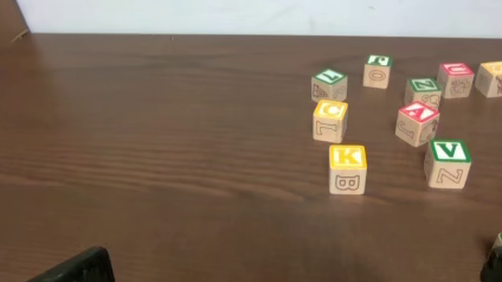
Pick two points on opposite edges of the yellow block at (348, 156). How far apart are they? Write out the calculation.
Actual size ≈ 2.9 cm
Endpoints: (329, 156), (365, 156)
Apparent size = 365 - 329 = 36 px
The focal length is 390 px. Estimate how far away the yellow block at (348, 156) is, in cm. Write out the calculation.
Distance = focal length × actual size / apparent size = 390 × 2.9 / 36 = 31.4 cm
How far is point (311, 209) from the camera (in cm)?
31.7
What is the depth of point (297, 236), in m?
0.295
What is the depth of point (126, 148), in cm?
39.0
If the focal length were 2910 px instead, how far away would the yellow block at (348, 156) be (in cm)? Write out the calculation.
Distance = focal length × actual size / apparent size = 2910 × 2.9 / 36 = 234.4 cm
